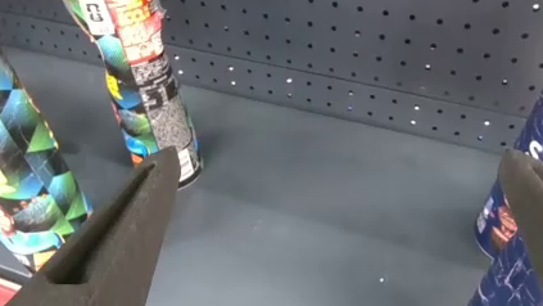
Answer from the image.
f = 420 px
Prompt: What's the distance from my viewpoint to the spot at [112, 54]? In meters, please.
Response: 0.304

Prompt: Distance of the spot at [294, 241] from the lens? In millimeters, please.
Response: 372

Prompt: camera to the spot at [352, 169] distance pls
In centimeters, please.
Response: 43.7

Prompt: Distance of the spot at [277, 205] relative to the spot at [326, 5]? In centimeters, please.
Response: 20.1

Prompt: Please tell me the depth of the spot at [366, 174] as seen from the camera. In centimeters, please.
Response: 43.0

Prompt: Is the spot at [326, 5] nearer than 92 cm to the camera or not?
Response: yes

